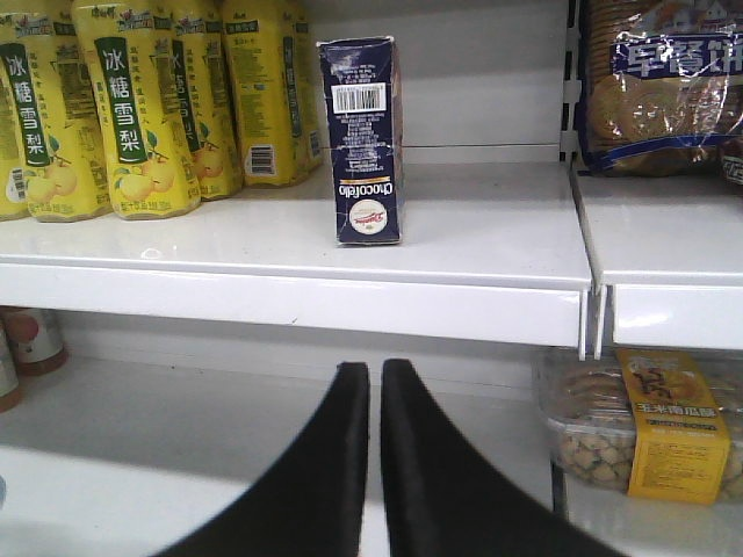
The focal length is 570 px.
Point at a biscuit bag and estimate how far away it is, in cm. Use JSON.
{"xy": [662, 80], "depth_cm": 46.5}
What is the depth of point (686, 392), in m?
0.543
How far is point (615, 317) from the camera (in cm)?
26.9
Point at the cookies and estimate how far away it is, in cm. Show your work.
Location: (361, 139)
Endpoints: (357, 38), (372, 245)
Apparent size = √((372 − 357)² + (245 − 38)²) = 208 px
Real size ≈ 12.2 cm
Distance from the camera = focal length × real size ÷ apparent size = 570 × 12.2 ÷ 208 = 33.4 cm
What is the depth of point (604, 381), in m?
0.578
